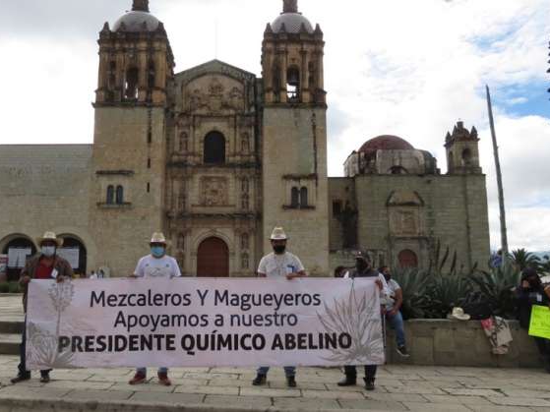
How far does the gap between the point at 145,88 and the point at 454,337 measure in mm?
22498

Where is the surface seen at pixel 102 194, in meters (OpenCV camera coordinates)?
(-8.83, -0.61, 25.41)

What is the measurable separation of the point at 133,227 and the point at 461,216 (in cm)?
1821

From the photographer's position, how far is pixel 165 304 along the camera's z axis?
18.7ft

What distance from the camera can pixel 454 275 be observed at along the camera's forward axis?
363 inches

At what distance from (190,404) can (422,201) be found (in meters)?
26.1

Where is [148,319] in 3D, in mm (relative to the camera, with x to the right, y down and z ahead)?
(-1441, 1284, 5648)

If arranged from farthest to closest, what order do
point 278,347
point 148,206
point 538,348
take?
point 148,206, point 538,348, point 278,347

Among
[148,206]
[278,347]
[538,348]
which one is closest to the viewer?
[278,347]

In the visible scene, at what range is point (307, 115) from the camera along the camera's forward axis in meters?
26.6

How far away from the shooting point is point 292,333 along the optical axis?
227 inches

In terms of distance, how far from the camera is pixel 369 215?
28906 mm

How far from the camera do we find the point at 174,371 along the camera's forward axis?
21.3 ft

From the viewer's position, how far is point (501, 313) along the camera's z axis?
8.28 meters

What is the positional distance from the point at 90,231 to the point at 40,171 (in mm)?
4363

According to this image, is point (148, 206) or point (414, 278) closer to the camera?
point (414, 278)

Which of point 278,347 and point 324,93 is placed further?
point 324,93

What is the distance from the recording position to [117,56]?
1053 inches

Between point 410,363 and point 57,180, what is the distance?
23.0 meters

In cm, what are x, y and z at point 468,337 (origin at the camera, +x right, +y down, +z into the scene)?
(288, 196, 765)

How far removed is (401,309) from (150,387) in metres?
4.16

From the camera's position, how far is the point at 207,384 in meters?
5.74

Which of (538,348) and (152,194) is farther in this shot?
(152,194)
